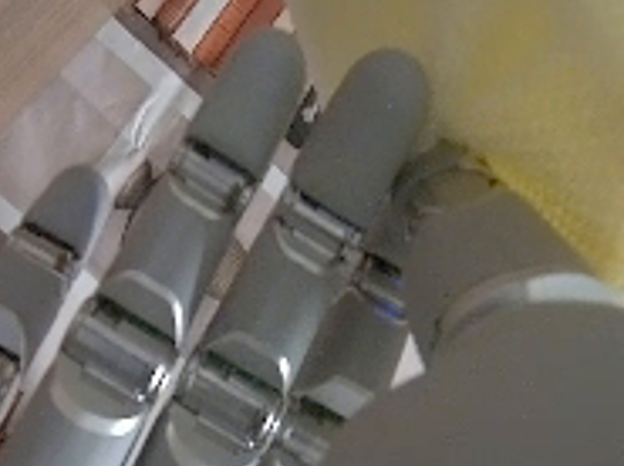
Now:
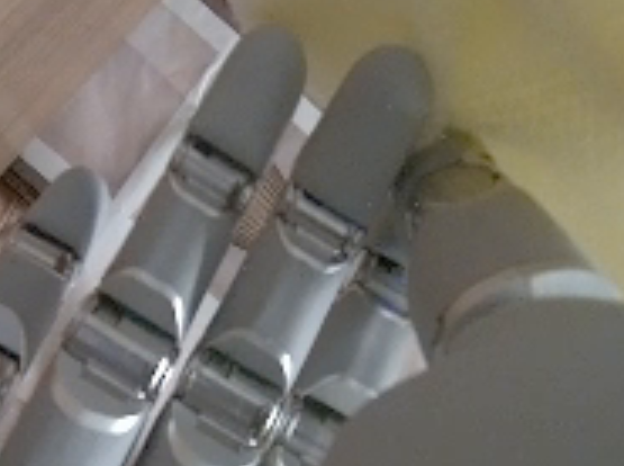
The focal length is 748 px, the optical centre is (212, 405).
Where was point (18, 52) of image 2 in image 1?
out of view
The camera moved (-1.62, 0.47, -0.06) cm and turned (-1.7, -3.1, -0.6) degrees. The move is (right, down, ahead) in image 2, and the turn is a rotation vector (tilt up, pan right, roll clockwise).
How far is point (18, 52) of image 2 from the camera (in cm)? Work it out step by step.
Match in image 1: out of view, so can't triangulate
Depth by eye: about 41.6 cm
